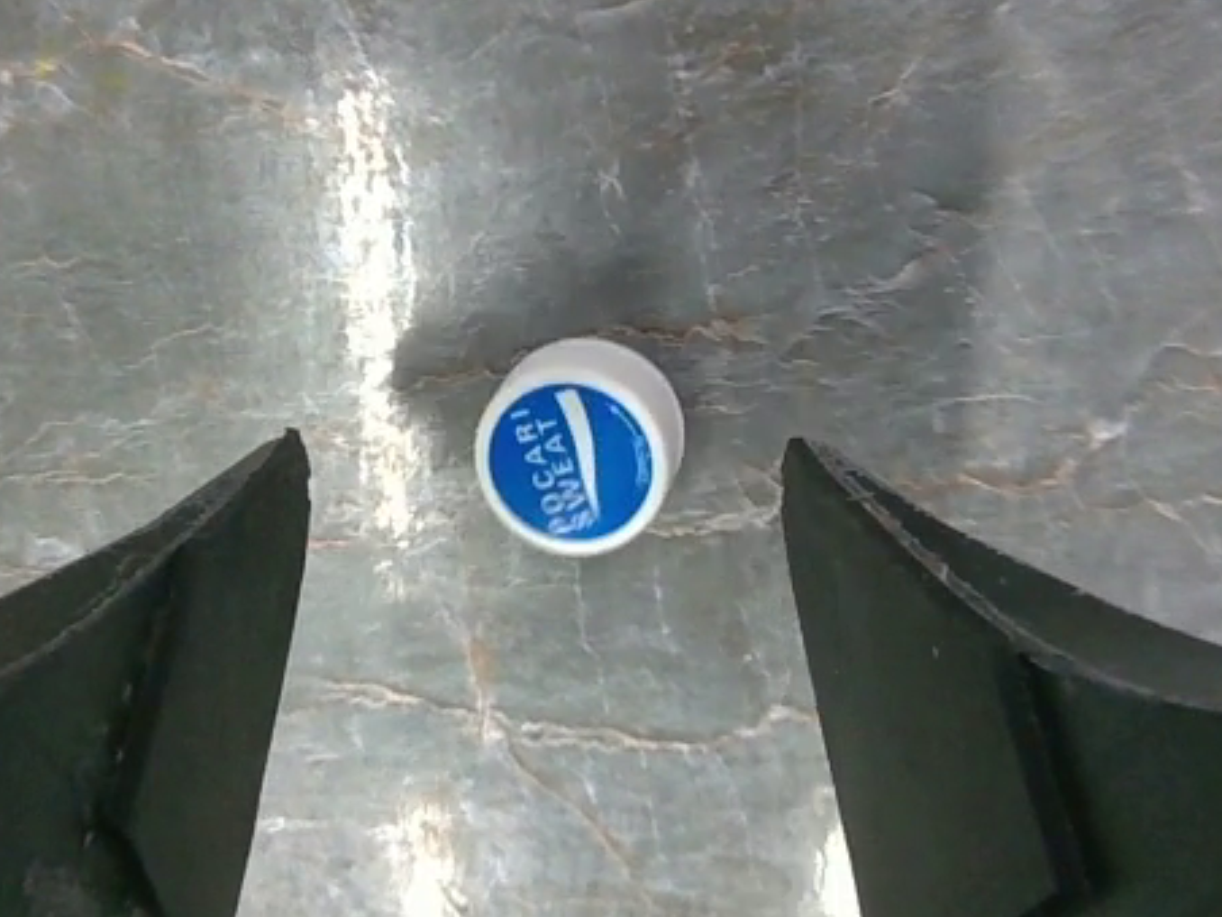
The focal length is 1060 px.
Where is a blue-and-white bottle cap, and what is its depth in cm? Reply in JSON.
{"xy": [579, 439], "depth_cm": 15.2}
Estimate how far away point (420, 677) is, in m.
0.18
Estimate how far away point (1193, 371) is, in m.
0.15
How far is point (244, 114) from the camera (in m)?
0.17
